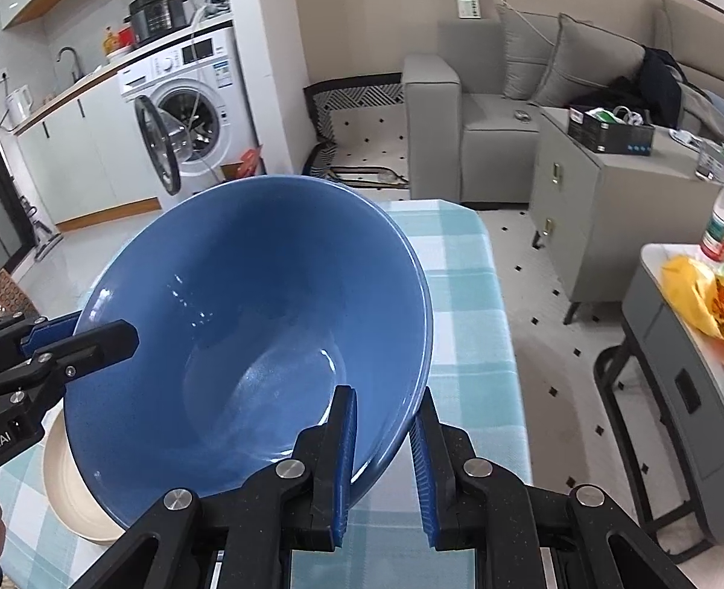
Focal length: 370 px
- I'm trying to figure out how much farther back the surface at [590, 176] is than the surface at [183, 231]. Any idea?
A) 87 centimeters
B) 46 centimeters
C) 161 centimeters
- B
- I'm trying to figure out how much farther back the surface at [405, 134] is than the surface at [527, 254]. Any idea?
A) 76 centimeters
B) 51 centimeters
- A
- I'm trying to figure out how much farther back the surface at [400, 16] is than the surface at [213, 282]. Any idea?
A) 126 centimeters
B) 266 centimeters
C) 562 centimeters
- A
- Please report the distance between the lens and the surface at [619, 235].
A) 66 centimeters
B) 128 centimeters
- A
